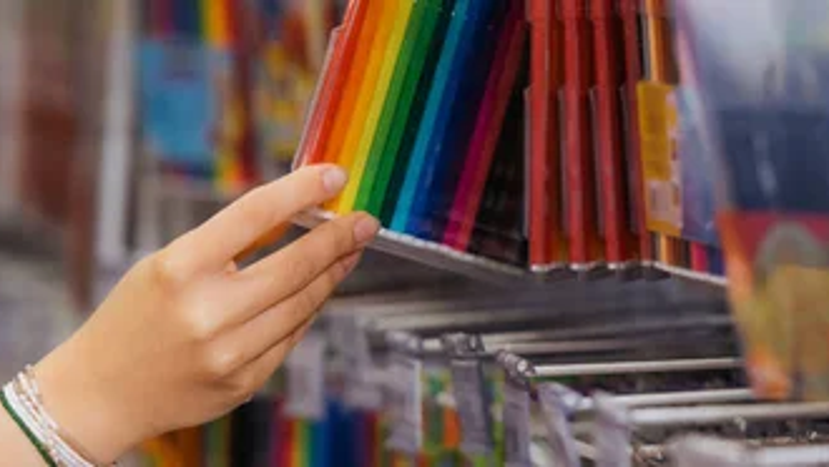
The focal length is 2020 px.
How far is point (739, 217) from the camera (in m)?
0.699
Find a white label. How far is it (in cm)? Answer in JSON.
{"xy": [405, 405], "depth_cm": 102.1}
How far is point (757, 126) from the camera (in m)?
0.696
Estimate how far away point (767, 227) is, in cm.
69.3
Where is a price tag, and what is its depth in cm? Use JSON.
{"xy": [471, 395], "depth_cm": 93.5}
